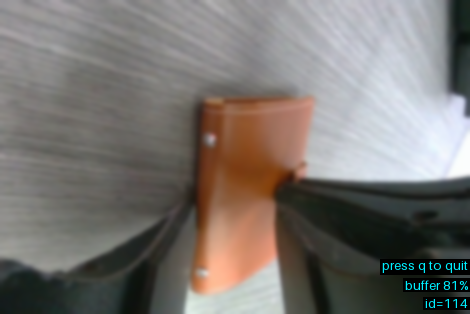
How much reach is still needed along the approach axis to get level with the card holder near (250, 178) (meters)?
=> 0.015
